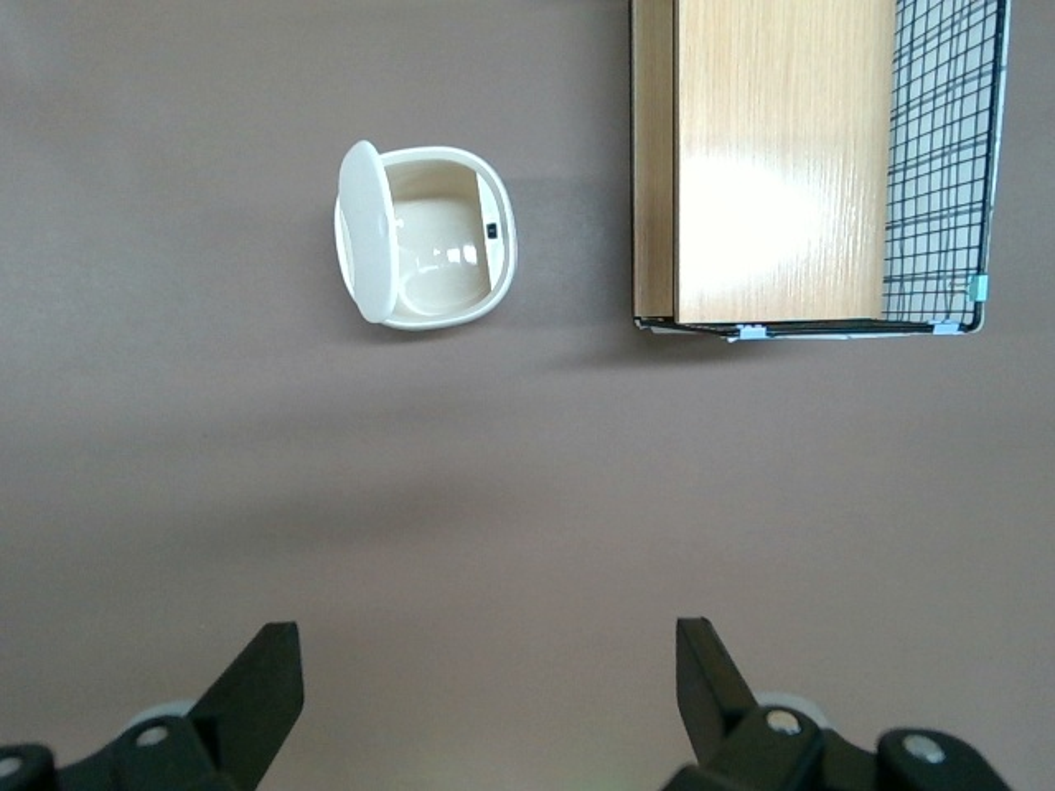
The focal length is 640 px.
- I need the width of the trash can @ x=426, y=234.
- 13.5 cm
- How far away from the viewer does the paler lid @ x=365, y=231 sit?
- 45.1 cm
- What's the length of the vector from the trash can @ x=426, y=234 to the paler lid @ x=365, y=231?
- 14.6 cm
